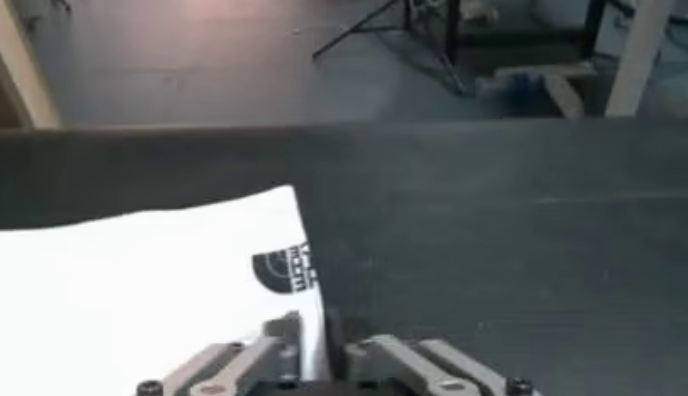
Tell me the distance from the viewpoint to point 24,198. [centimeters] Approximately 30.4 cm.
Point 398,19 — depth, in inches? It's about 96.7 in away.
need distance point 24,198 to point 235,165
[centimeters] approx 12.2 cm
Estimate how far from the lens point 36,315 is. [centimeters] It's 23.8 cm away.
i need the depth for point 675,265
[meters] Depth: 0.254 m.
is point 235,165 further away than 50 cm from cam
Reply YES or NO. NO
